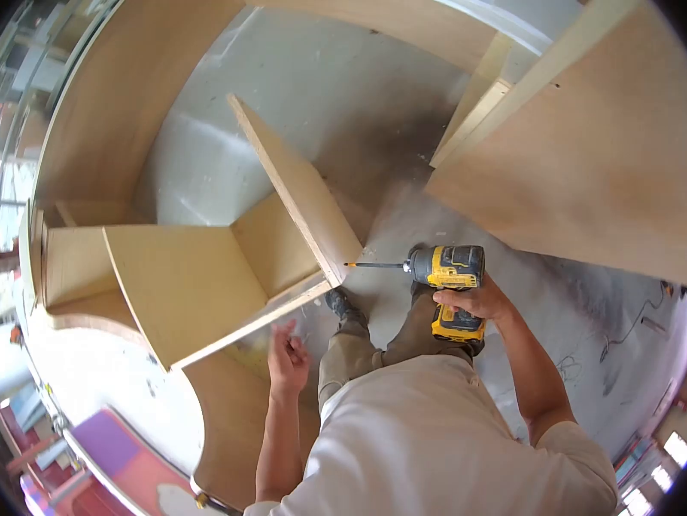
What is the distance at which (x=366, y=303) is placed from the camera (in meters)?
1.337

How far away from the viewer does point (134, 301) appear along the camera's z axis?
1.850ft

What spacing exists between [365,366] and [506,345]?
32.8 centimetres

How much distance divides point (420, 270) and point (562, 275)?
1473 millimetres

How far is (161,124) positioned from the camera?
139.0cm

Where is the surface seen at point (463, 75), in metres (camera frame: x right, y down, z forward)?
(0.741, -1.104, 1.206)

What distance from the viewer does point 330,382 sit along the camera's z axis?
597 millimetres

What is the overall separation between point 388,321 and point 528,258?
87.9 centimetres

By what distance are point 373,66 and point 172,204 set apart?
59.01 inches

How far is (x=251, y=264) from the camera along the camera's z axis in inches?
51.69

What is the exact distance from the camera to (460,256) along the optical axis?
34.6 cm

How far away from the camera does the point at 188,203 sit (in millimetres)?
1418

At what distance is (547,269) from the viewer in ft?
4.025

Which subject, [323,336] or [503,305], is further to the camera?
[323,336]

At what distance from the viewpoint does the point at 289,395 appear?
43.9 cm

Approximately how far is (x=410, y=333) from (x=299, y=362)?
312 millimetres

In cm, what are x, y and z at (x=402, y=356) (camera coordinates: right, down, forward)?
(13.3, 22.0, 55.5)

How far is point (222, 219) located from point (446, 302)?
4.590 feet

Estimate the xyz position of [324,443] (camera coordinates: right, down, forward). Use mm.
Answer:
(-27, 286, 334)
